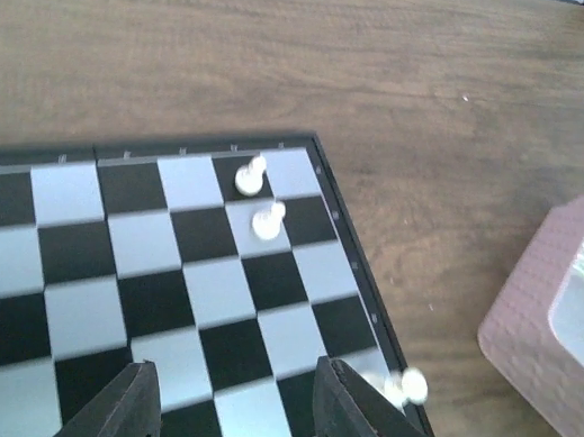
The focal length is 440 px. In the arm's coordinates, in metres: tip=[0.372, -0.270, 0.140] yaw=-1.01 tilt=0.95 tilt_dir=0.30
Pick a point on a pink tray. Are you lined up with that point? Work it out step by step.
Pink tray: at (535, 315)
Going straight down, the gripper lands at: (154, 419)
Gap right in the picture ≈ 0.205 m
Gap up in the picture ≈ 0.054 m
Picture right, in the arm's axes = (cos(yaw), sin(yaw)) = (cos(-1.01), sin(-1.01)) = (0.532, -0.847)
Picture up, in the arm's axes = (-sin(yaw), cos(yaw)) = (0.847, 0.532)
Move = gap right * picture right + gap up * picture up = 0.205 * (0.532, -0.847) + 0.054 * (0.847, 0.532) = (0.155, -0.145) m
New position = tip + move = (0.372, -0.270) + (0.155, -0.145) = (0.527, -0.415) m
Distance to move = sqrt(0.155^2 + (-0.145)^2) = 0.212 m
Lined up (within 0.02 m)? 0.212 >= 0.02, so no
